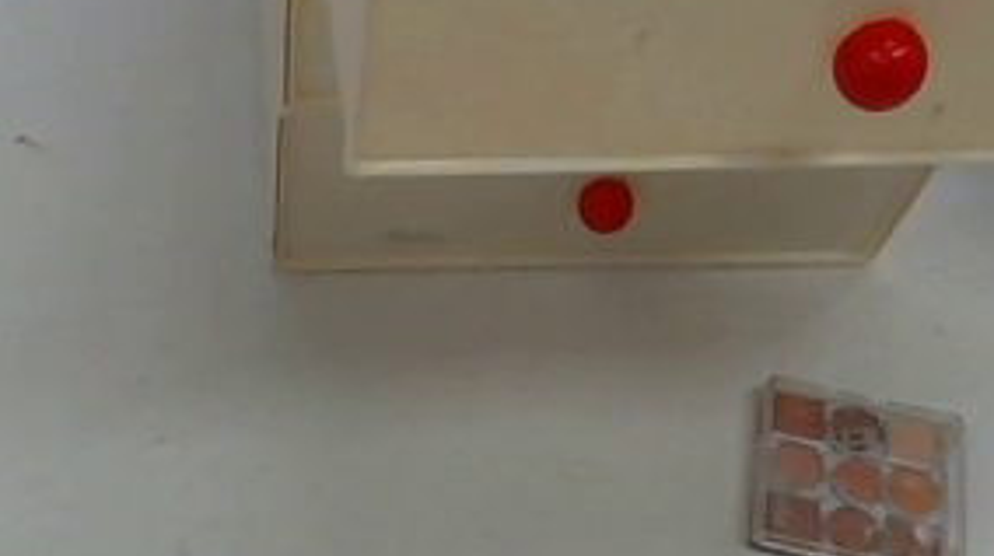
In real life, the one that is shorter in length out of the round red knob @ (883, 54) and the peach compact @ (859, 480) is the round red knob.
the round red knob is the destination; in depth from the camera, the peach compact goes closer
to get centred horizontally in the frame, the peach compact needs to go left.
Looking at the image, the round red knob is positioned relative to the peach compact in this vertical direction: up.
